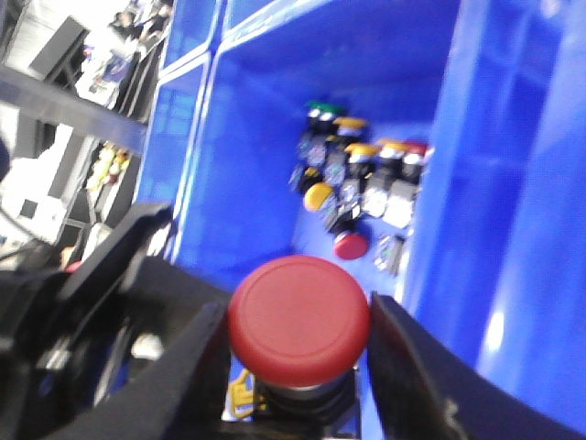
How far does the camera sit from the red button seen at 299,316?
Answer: 10.7 cm
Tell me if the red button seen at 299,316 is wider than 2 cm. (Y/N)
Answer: Y
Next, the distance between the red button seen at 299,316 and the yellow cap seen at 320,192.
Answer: 43.0 cm
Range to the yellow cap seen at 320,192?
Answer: 53.4 cm
